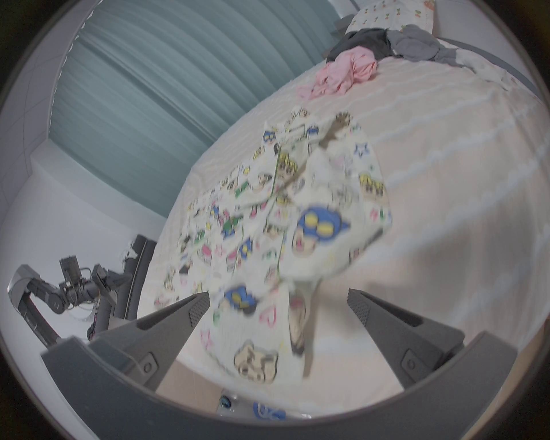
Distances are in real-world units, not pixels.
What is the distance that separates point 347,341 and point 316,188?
186mm

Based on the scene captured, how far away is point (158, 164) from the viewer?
4.694 ft

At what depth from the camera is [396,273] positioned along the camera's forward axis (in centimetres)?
10.2

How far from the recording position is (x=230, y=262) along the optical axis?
0.246 meters

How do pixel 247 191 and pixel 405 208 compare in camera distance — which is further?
pixel 247 191

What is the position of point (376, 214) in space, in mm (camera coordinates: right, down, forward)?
(108, -6, 138)

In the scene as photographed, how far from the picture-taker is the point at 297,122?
349 millimetres

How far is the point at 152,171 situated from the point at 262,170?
6.384 feet

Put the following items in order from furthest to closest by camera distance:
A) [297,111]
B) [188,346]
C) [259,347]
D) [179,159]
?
[179,159]
[297,111]
[188,346]
[259,347]

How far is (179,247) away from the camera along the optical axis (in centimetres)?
44.7

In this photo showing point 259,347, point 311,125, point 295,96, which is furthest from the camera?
point 295,96

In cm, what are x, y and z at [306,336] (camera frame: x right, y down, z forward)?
(3.1, 11.4, 12.1)

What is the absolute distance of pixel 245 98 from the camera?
3.604ft

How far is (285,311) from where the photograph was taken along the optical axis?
14.7 cm

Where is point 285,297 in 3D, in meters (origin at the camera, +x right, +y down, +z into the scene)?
(0.013, 0.087, 0.155)

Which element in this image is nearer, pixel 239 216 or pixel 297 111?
pixel 239 216

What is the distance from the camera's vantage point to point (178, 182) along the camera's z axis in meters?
1.673

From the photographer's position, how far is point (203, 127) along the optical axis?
123.5cm

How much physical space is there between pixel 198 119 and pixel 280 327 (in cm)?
167.2

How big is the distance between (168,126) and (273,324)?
1.804 meters

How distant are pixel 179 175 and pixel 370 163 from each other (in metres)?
2.001

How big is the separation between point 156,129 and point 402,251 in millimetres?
1935
